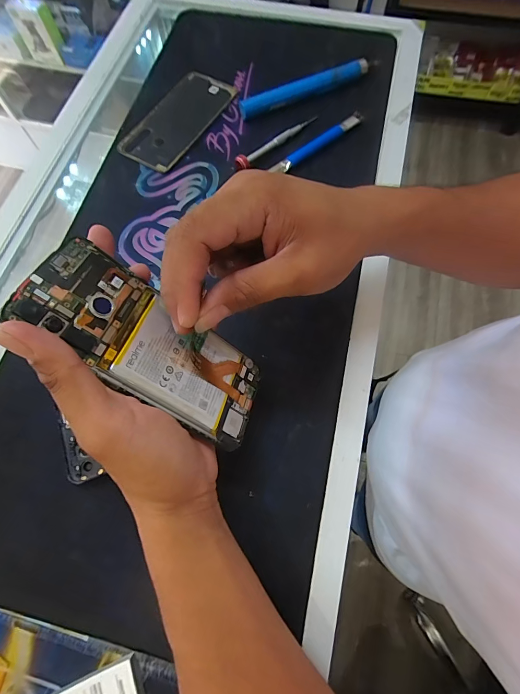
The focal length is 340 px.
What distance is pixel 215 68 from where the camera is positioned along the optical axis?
1.572 ft

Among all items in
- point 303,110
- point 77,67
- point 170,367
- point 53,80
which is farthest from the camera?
point 53,80

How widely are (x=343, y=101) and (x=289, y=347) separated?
328 millimetres

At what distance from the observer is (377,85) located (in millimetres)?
424

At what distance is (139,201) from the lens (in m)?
0.370

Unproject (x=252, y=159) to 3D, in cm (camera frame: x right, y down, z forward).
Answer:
(-0.8, -20.6, 37.6)

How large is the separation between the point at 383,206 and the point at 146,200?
0.861 feet

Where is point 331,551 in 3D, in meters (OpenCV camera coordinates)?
(0.053, 0.150, 0.252)

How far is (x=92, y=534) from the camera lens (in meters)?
0.262

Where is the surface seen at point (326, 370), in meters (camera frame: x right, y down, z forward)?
(0.058, 0.020, 0.298)

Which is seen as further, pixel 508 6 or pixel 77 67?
pixel 508 6

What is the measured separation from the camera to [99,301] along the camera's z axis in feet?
0.638

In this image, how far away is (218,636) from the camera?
17.5 cm

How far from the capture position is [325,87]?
1.351ft

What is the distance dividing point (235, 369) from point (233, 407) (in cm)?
2.8

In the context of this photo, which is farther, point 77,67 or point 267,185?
point 77,67

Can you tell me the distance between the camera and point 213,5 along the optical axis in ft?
1.704

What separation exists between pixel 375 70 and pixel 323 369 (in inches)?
15.59

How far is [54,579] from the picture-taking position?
9.63 inches

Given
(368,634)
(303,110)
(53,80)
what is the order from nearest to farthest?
(303,110), (368,634), (53,80)

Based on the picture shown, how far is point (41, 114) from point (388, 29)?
5.912ft

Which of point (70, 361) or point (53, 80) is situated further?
point (53, 80)

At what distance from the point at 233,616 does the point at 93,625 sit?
12.1 centimetres
